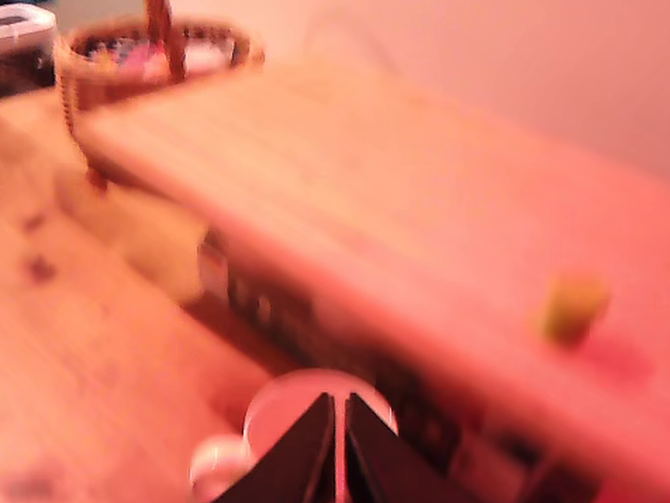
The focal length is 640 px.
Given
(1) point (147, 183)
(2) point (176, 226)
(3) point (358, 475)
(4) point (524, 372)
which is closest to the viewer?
(3) point (358, 475)

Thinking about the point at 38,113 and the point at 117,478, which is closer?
the point at 117,478

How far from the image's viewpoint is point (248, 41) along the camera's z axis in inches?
26.76

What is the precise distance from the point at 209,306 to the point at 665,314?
0.344 m

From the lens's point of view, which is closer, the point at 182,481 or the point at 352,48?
the point at 182,481

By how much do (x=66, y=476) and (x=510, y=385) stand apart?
0.281 m

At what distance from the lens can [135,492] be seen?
396 millimetres

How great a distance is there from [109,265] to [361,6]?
381 mm

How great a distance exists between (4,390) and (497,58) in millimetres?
505

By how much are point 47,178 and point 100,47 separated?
0.152m

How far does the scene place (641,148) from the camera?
55.7cm

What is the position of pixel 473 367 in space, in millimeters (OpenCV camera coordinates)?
(70, 59, 323)

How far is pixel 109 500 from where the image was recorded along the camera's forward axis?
0.390m

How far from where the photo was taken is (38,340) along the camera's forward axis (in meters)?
0.493

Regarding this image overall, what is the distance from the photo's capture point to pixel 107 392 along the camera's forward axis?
45.8 centimetres

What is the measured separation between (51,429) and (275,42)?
55.6cm

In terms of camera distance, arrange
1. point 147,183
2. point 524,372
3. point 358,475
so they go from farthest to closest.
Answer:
point 147,183 → point 524,372 → point 358,475

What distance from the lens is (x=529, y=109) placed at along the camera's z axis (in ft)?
2.005

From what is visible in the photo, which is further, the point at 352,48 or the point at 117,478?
the point at 352,48

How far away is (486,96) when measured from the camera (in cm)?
63.8

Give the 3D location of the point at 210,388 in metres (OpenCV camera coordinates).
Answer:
(-0.092, 0.102, 0.471)

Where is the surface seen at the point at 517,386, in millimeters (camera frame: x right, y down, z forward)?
(89, 66, 311)

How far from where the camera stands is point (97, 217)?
0.632 metres
